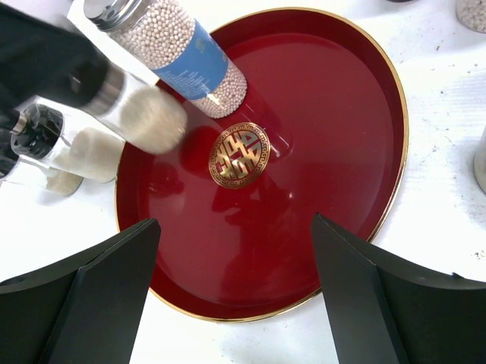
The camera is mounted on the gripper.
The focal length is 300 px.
Question: Are the gripper and the red tray at (334,106) aligned to within 37 millimetres?
Answer: No

Question: How far must I push the gripper forward so the fingertips line up with the red tray at (334,106)? Give it in mm.
Answer: About 137 millimetres along the axis.

